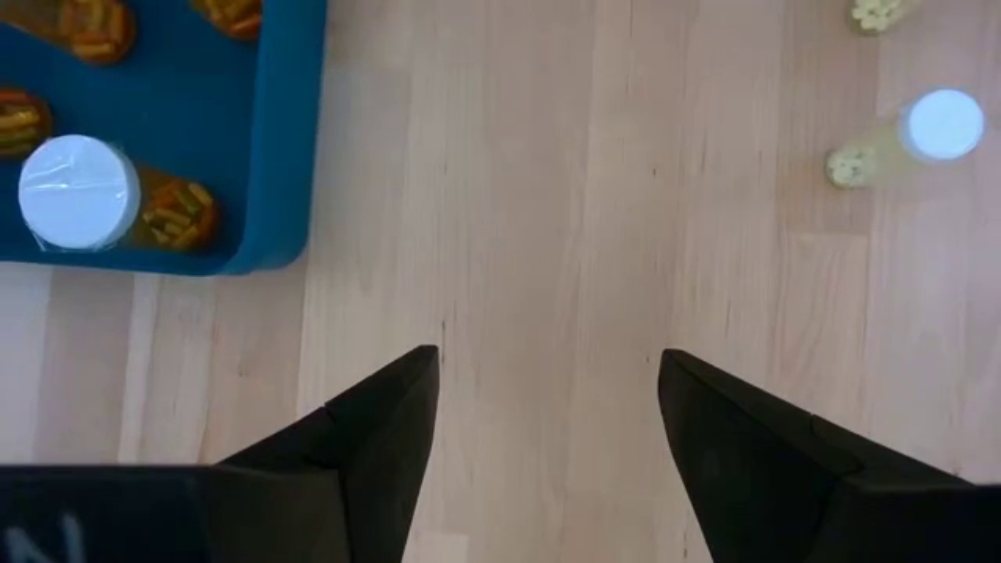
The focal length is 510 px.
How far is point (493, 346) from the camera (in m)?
0.258
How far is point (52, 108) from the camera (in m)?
0.273
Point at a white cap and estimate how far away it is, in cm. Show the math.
Pixel: (78, 188)
Opposite edges: (19, 192), (139, 192)
Size in pixels = 139 - 19 = 120 px
True size ≈ 4.5 cm
Distance from the camera = focal length × true size / size in pixels = 510 × 4.5 / 120 = 19.1 cm
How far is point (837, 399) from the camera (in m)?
0.248
